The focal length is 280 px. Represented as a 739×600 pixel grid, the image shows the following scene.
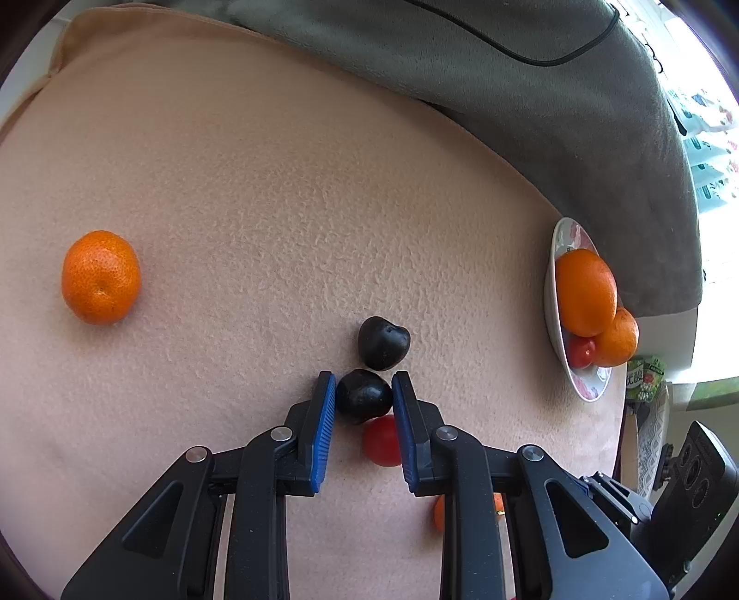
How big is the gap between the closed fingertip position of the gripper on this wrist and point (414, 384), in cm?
3.0

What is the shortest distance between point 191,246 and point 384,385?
0.340 ft

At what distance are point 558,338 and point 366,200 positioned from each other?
16.6cm

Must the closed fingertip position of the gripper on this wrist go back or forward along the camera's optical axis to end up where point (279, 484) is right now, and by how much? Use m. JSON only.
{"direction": "back", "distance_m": 0.066}

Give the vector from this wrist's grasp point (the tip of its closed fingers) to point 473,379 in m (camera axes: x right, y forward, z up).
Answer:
(0.067, 0.031, -0.010)

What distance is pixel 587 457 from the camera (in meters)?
0.226

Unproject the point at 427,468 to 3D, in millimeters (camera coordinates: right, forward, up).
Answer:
(17, 68, -44)

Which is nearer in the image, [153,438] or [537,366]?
[153,438]

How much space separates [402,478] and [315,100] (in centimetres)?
22.7

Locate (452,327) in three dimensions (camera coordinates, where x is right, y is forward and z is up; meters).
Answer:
(0.051, 0.160, -0.012)

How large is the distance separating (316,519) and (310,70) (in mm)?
269

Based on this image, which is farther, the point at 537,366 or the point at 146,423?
the point at 537,366

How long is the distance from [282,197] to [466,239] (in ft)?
0.390

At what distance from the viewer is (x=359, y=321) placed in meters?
0.136

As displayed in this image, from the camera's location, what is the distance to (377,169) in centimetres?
15.5

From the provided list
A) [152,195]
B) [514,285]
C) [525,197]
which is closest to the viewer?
[152,195]

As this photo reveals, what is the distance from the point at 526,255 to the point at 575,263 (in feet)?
0.148

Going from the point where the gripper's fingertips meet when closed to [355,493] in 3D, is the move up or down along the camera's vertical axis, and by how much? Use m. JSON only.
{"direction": "down", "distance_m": 0.056}

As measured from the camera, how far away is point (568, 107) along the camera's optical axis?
0.389 feet

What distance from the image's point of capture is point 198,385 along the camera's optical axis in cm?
9.8

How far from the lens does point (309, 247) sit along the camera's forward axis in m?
0.131

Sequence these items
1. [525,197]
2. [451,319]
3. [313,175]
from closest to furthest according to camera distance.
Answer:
[313,175] < [451,319] < [525,197]

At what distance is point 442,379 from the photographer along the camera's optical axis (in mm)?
151

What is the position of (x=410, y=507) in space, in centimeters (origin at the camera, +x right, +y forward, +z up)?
(2.6, 12.7, -11.1)

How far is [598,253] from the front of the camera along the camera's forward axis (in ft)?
0.881

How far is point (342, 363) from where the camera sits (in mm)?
128

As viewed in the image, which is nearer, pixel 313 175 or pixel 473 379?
pixel 313 175
